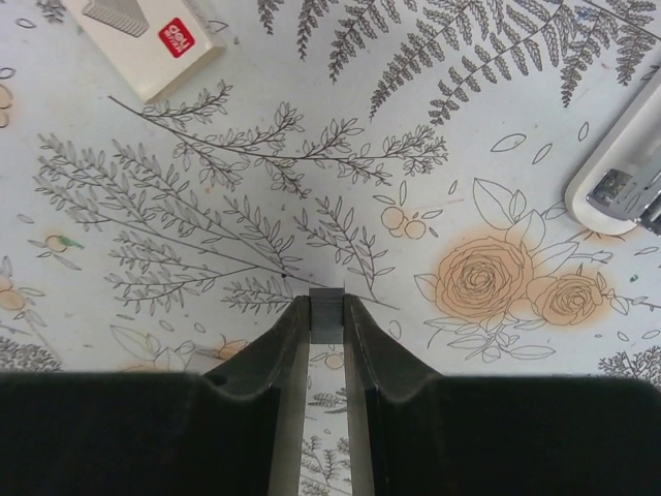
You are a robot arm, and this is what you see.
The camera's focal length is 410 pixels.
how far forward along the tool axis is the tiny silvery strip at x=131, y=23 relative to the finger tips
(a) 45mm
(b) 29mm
(a)
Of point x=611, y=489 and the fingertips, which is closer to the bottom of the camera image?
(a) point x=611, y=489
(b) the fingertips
(a)
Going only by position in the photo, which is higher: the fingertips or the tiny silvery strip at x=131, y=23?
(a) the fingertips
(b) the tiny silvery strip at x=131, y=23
(b)
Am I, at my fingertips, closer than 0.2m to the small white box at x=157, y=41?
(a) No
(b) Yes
(b)
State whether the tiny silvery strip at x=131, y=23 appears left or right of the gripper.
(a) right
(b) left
(b)
